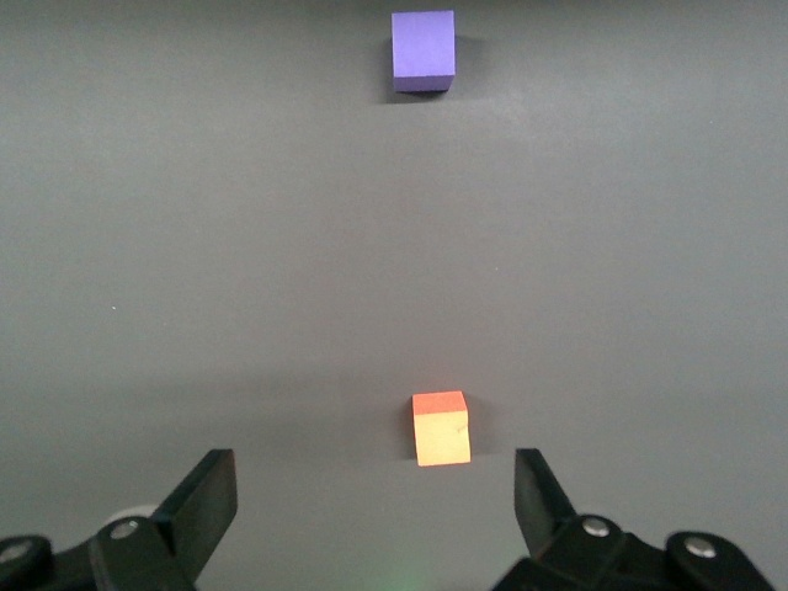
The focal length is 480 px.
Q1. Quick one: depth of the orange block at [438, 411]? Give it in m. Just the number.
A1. 0.541

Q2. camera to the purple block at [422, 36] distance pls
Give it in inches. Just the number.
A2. 18.3

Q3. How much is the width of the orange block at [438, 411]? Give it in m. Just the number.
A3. 0.059

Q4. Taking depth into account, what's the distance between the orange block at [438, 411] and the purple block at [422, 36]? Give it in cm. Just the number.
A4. 39.4

